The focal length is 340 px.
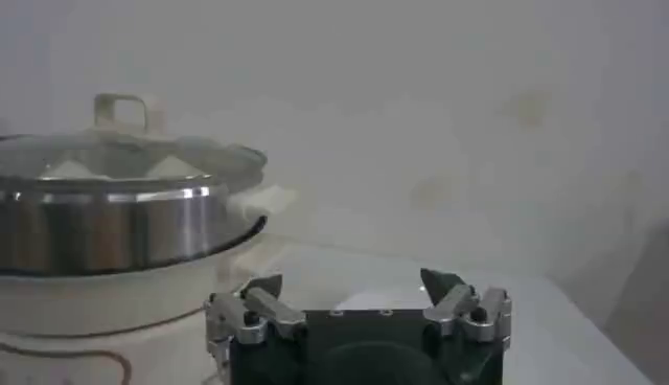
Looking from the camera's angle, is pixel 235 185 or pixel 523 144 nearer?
pixel 235 185

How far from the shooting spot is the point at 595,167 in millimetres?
608

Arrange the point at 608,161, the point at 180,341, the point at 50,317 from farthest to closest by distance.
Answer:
the point at 608,161, the point at 180,341, the point at 50,317

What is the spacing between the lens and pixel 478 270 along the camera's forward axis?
67.5cm

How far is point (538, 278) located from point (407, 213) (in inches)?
11.12

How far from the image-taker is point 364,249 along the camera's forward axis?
2.300 feet

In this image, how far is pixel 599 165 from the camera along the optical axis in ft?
1.99

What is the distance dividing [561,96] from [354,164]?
38.4cm

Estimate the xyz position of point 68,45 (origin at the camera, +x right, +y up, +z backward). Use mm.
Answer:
(-562, 317, -704)

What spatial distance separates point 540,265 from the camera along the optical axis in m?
0.67

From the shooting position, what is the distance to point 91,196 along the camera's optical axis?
9.75 inches

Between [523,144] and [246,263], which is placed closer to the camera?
[246,263]

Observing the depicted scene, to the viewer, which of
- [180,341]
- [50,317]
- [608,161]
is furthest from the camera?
[608,161]

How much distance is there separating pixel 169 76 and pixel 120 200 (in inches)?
21.02

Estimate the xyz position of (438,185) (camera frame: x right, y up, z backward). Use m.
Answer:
(0.195, 0.022, -0.655)

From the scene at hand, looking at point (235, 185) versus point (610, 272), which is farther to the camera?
point (610, 272)

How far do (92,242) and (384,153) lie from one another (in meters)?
0.50

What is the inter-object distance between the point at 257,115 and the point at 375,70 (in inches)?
9.80

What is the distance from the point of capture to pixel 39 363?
0.892 feet

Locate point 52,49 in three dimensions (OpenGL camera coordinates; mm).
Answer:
(-599, 311, -710)

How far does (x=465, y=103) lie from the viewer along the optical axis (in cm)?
61.4

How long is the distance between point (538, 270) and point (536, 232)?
0.260ft

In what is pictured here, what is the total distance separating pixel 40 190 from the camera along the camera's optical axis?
236 mm
